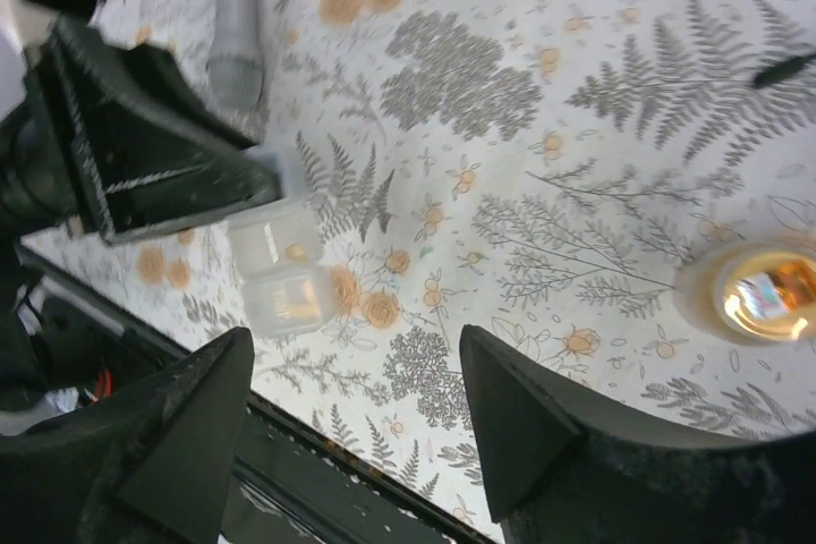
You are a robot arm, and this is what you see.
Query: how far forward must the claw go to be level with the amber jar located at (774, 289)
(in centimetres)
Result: Looks like 4.3cm.
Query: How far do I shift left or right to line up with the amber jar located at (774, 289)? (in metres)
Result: My estimate is 0.173m to the right.
